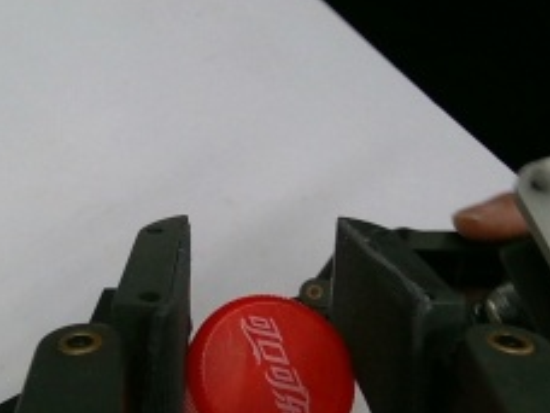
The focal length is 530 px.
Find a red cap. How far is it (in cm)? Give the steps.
Pixel: (271, 380)
Edges: (186, 391), (353, 391)
Apparent size = 353 − 186 = 167 px
Physical size ≈ 3.0 cm
Distance from the camera = focal length × physical size ÷ apparent size = 530 × 3.0 ÷ 167 = 9.5 cm
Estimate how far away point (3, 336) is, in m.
0.27
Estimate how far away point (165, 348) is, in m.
0.08
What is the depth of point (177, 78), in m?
0.39
